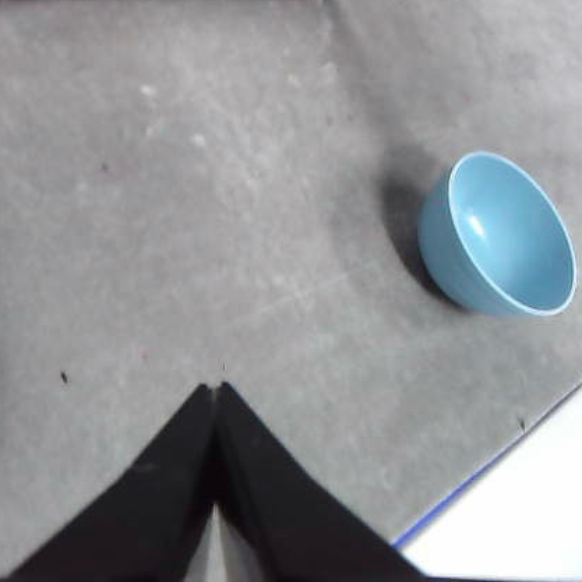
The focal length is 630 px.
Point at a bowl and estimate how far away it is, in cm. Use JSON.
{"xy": [498, 233], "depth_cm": 49.6}
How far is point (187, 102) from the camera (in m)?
0.42
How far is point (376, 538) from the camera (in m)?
0.07
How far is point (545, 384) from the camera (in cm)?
47.8
